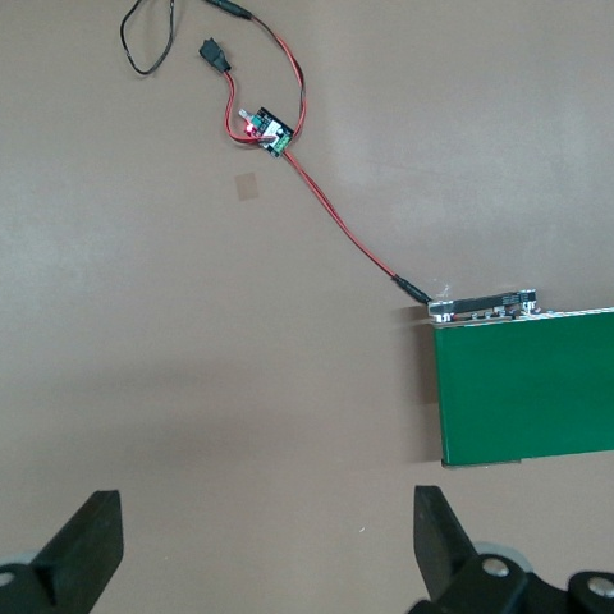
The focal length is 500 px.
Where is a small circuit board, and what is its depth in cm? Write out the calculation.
Pixel: (262, 124)
Opposite edges: (240, 110), (286, 145)
Apparent span = √((286 − 240)² + (145 − 110)²) = 58 px
Real span ≈ 6.6 cm
Distance = focal length × real span ÷ apparent span = 500 × 6.6 ÷ 58 = 56.9 cm
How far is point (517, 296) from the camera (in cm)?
53.4
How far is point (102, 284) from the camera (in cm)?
59.2
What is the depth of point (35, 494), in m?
0.620
